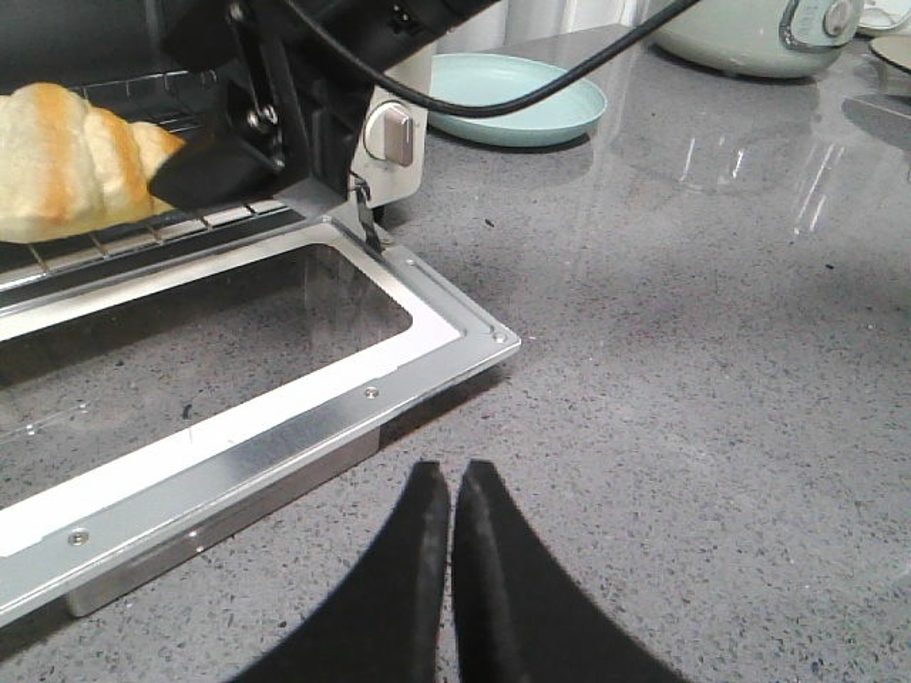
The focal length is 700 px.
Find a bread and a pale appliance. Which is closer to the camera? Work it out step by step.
Bread: pixel (64, 155), depth: about 28.0 cm
Pale appliance: pixel (740, 32), depth: about 77.8 cm
Compare the depths: 28.0 < 77.8
Closer: bread
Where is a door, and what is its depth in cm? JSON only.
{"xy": [285, 413], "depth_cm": 29.1}
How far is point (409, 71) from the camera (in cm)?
40.6
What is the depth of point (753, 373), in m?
0.394
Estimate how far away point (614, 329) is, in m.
0.417
